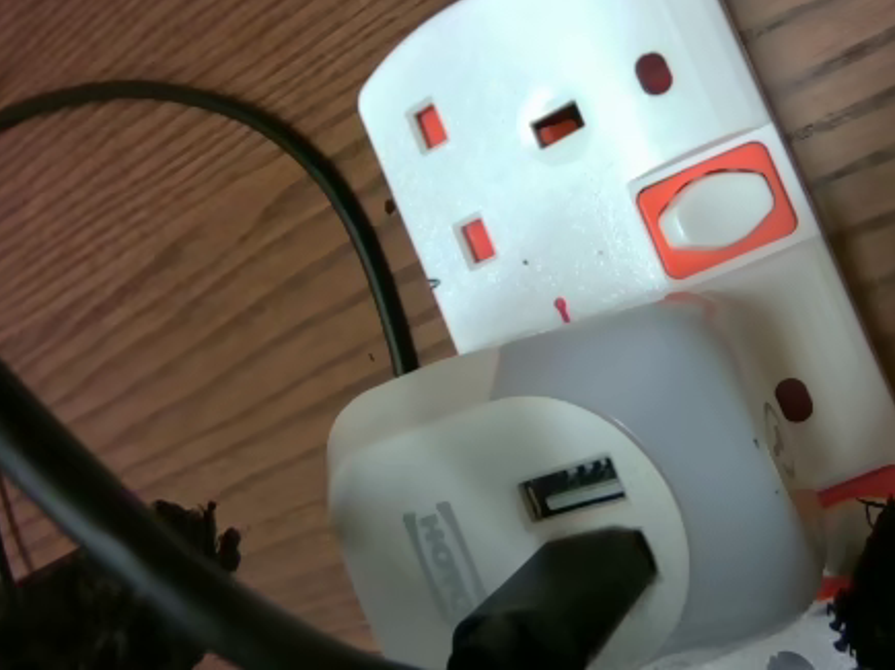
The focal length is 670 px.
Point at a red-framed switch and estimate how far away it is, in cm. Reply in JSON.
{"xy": [719, 212], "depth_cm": 10.3}
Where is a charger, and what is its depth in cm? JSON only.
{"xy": [548, 599], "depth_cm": 6.5}
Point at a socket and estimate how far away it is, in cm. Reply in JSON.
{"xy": [591, 175], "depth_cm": 10.8}
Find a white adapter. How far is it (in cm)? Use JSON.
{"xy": [570, 467], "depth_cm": 7.9}
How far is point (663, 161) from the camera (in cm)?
10.4
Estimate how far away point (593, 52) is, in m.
0.106
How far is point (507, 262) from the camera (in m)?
0.116
